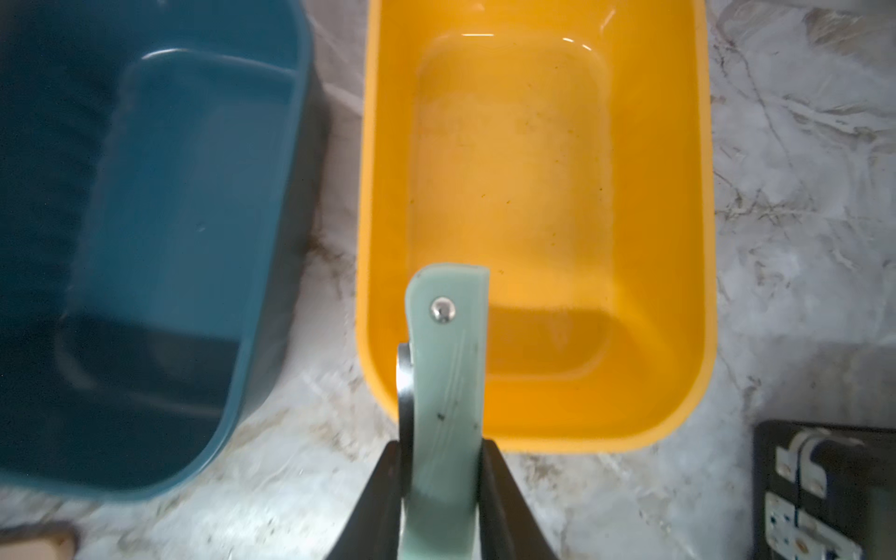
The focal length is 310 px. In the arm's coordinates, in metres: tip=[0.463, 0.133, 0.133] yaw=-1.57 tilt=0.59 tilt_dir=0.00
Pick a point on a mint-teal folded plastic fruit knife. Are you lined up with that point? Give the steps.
Mint-teal folded plastic fruit knife: pixel (443, 369)
Spot straight below the gripper: (442, 457)
Offset right in the picture ≈ 0.000 m
Offset up in the picture ≈ 0.026 m
Picture right, in the arm's axes = (cos(yaw), sin(yaw)) = (cos(-1.57), sin(-1.57)) = (0.001, -1.000)
Picture up, in the arm's axes = (-sin(yaw), cos(yaw)) = (1.000, 0.001)
Move = offset right * picture right + offset up * picture up = 0.000 * (0.001, -1.000) + 0.026 * (1.000, 0.001) = (0.026, 0.000) m
Target = tip + move = (0.463, 0.133) + (0.026, 0.000) = (0.489, 0.133) m
Length of the move = sqrt(0.026^2 + 0.000^2) = 0.026 m
Lined up (within 0.02 m)? 0.026 >= 0.02, so no
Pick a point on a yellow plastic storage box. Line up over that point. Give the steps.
Yellow plastic storage box: pixel (697, 243)
Spot straight below the gripper: (442, 457)
Offset right in the picture ≈ 0.120 m
Offset up in the picture ≈ 0.073 m
Picture right, in the arm's axes = (cos(yaw), sin(yaw)) = (cos(-1.57), sin(-1.57)) = (0.001, -1.000)
Picture up, in the arm's axes = (-sin(yaw), cos(yaw)) = (1.000, 0.001)
Move = offset right * picture right + offset up * picture up = 0.120 * (0.001, -1.000) + 0.073 * (1.000, 0.001) = (0.073, -0.120) m
Target = tip + move = (0.463, 0.133) + (0.073, -0.120) = (0.536, 0.013) m
Length of the move = sqrt(0.073^2 + (-0.120)^2) = 0.140 m
Already lined up (within 0.02 m)? 0.140 >= 0.02, so no
